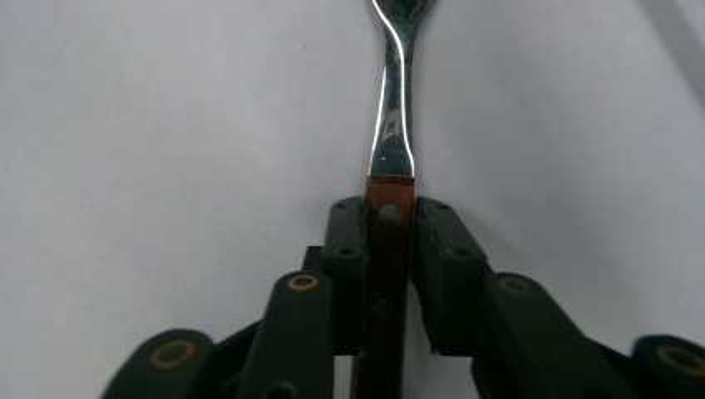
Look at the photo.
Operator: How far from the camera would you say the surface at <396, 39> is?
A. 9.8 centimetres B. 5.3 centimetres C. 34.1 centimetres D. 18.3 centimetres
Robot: A.
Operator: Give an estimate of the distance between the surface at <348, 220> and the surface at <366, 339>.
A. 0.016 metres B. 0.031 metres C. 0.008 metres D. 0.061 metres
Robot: B.
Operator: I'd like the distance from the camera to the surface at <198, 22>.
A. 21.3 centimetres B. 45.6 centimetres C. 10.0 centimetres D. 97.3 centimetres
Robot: C.
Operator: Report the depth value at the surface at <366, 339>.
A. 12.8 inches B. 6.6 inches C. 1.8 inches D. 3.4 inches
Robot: D.
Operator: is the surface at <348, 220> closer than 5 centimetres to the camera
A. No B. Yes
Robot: A.
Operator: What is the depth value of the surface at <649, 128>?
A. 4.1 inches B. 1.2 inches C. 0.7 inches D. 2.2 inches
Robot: A.
